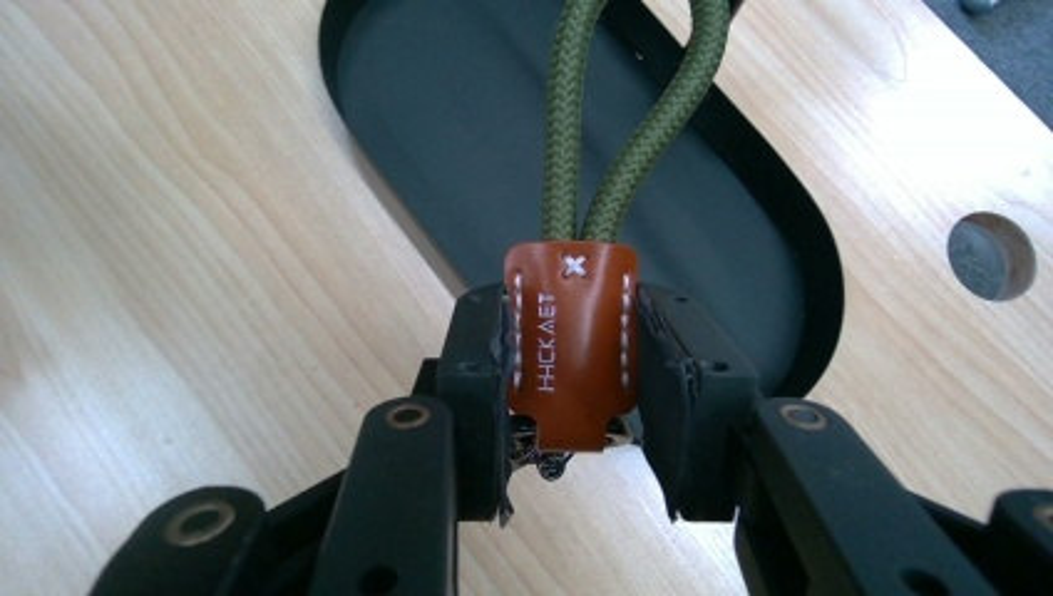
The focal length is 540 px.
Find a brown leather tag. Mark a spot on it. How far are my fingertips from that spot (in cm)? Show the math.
Where the fingertips would meet: at (568, 329), depth ≈ 11.2 cm
Brown leather tag: at (567, 279), depth ≈ 8.3 cm
Forward = object depth - fingertip depth = 8.3 - 11.2 = -2.9 cm
Right of the fingertips ≈ -0.2 cm
Down from the fingertips ≈ -0.9 cm
Total distance = sqrt(forward^2 + right^2 + down^2) = sqrt((-2.9)^2 + (-0.2)^2 + (-0.9)^2) = 3.0 cm
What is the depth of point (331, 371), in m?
0.252
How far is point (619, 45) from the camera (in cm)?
29.3
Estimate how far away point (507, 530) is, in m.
0.244
